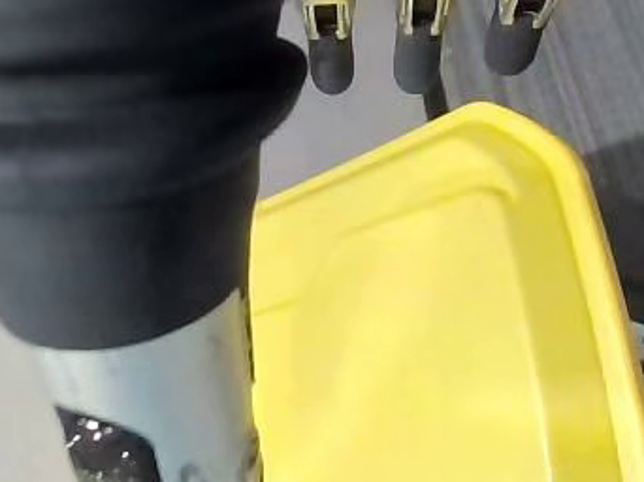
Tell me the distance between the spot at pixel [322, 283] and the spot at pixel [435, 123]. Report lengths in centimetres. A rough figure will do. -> About 14 cm, straight-line.
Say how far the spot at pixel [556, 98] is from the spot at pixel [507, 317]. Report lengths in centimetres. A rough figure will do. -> Roughly 55 cm in a straight line.
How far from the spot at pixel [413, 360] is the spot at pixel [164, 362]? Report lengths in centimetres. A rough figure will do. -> Estimated: 28 cm.
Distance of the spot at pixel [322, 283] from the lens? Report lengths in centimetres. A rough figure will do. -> Roughly 40 cm.
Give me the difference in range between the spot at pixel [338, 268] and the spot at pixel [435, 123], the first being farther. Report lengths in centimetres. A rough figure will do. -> Around 5 cm deeper.
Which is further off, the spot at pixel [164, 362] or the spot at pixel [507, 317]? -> That would be the spot at pixel [507, 317].
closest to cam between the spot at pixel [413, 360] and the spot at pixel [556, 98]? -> Should be the spot at pixel [413, 360].
